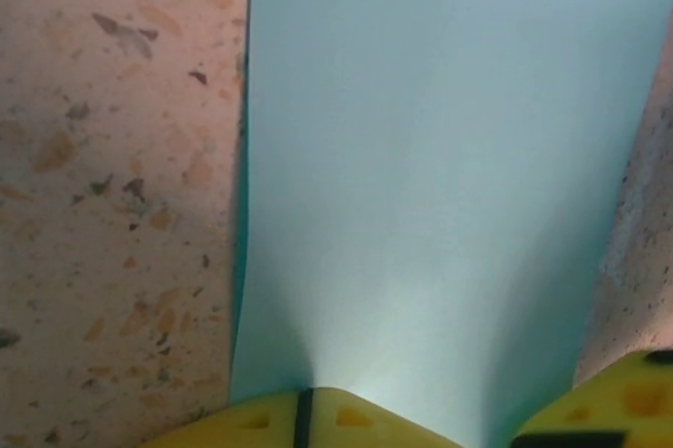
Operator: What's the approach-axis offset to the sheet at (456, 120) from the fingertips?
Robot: 21 mm
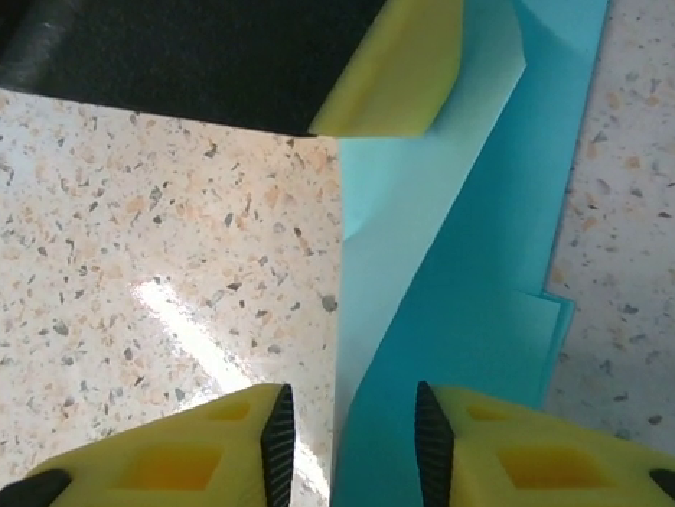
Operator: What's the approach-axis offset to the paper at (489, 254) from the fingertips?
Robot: 30 mm
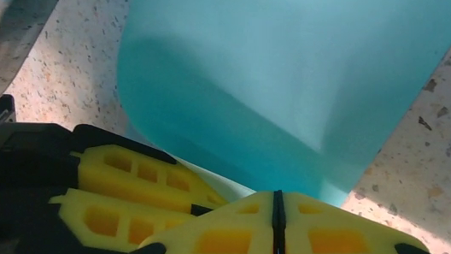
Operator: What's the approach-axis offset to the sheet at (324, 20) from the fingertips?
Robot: 22 mm
